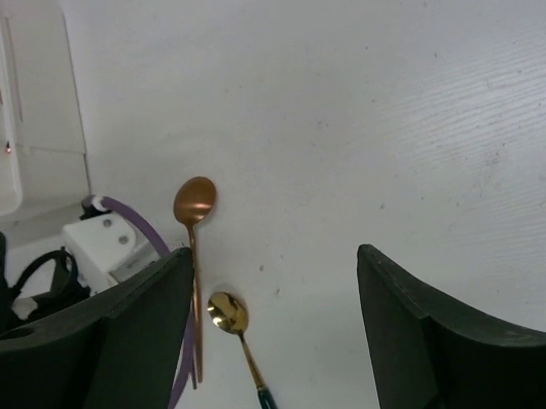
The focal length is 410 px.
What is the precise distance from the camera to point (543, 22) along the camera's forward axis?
290 millimetres

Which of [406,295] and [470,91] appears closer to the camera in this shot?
[406,295]

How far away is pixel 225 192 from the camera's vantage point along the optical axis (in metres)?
0.404

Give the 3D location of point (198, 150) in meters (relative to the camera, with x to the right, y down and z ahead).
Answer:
(-0.075, -0.055, 0.417)

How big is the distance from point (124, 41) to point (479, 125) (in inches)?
14.93

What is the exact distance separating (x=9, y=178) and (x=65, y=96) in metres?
0.143

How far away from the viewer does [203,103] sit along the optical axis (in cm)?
41.4

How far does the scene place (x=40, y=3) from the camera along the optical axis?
468mm

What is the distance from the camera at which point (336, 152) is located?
0.357 meters

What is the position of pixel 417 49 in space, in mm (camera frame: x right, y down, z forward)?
(119, -127, 327)

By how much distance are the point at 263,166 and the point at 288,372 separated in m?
0.193

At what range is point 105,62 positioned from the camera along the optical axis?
0.470m

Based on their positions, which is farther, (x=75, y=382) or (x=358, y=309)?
(x=358, y=309)

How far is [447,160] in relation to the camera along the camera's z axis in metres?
0.318

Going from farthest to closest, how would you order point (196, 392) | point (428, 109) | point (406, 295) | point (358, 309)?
point (196, 392)
point (358, 309)
point (428, 109)
point (406, 295)

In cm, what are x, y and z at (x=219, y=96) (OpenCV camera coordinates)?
(-5.3, -10.8, 40.7)

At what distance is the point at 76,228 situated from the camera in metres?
0.281

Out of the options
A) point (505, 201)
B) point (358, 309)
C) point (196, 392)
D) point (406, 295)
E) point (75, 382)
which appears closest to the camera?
point (75, 382)

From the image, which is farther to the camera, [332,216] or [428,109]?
[332,216]

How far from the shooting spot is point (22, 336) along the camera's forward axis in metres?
0.074

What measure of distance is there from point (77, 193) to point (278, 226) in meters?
0.241

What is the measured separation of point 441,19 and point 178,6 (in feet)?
0.870

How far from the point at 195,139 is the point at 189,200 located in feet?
0.212
